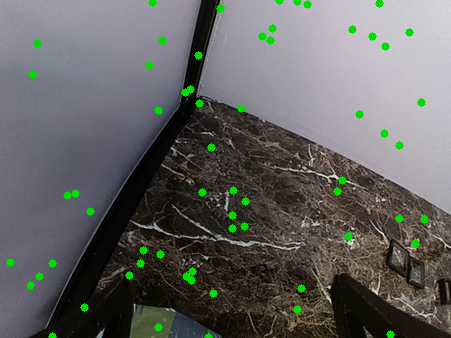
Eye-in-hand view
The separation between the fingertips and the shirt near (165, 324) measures 0.19 m.
